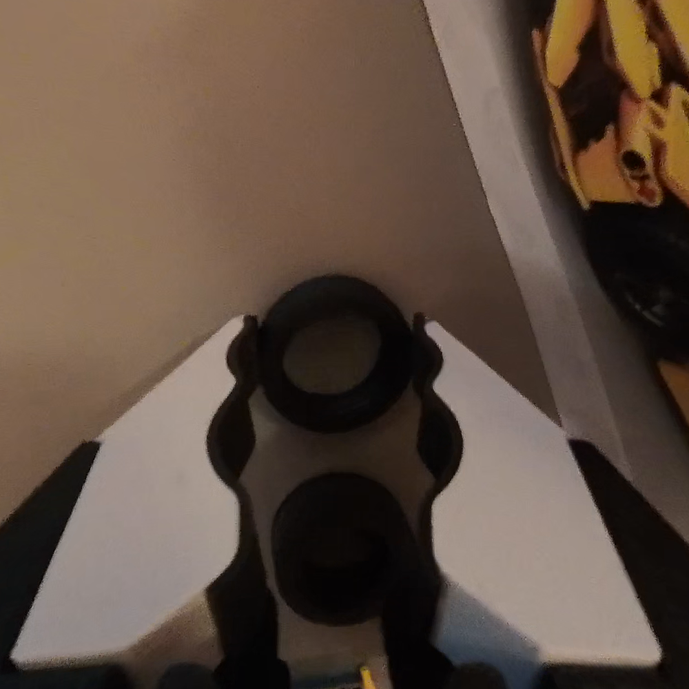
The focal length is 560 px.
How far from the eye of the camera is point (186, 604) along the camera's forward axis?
0.065m

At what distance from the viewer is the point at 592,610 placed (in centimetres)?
6.5

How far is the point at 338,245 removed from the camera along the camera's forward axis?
15.7cm

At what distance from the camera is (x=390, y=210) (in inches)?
6.15

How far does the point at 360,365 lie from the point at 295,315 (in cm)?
3.3

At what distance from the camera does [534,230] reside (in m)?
0.144

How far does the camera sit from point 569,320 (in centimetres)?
14.9

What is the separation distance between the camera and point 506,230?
157 mm

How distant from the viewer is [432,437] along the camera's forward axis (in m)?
0.108

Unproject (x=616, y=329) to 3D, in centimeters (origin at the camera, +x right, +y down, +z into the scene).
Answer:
(6.5, -0.3, 13.3)

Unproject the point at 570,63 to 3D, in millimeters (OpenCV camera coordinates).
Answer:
(41, -50, 105)

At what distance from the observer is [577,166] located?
0.116 m

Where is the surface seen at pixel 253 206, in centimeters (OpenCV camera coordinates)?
(-2.4, -3.6, 15.0)
